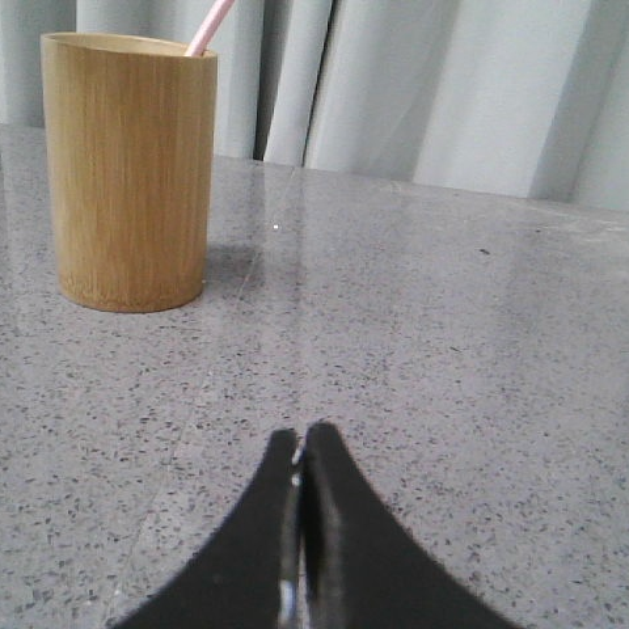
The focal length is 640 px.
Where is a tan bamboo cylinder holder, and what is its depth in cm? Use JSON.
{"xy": [130, 104], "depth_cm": 28.8}
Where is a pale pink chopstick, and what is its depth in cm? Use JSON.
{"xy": [203, 33], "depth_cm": 33.0}
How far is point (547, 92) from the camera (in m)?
0.624
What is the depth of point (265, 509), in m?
0.085
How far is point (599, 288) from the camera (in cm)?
45.2
